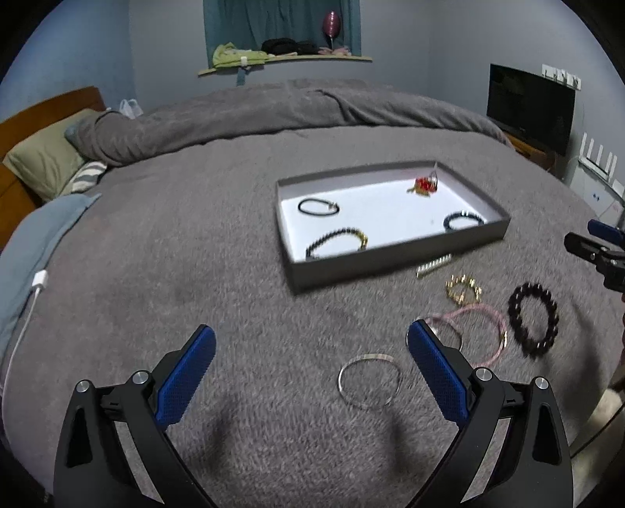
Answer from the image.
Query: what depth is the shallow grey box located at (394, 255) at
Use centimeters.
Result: Approximately 22.7 cm
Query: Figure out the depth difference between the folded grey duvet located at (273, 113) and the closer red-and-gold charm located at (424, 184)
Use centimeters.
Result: Approximately 31.5 cm
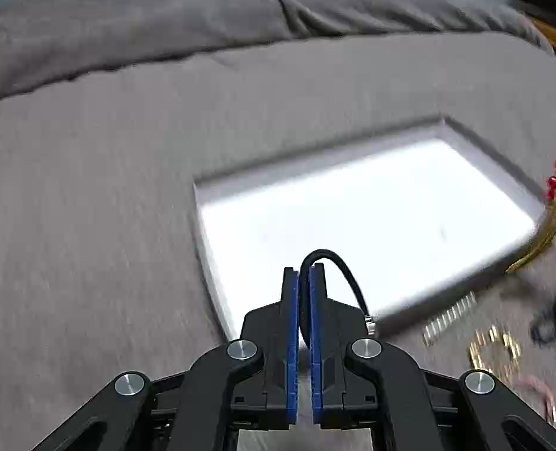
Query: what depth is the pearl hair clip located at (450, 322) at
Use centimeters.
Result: Approximately 23.4 cm
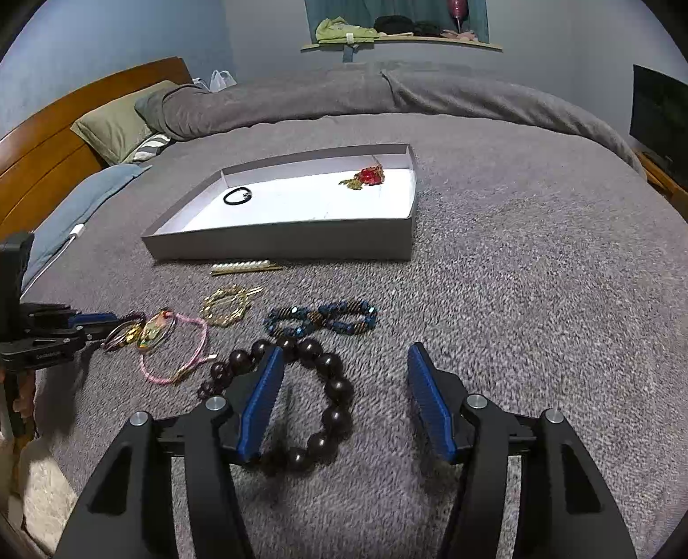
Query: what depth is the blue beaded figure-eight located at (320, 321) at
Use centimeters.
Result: Approximately 17.1 cm
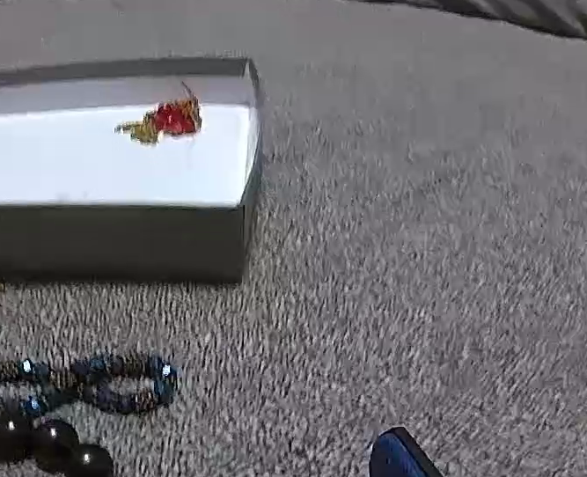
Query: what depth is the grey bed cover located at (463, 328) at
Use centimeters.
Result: Approximately 21.2 cm
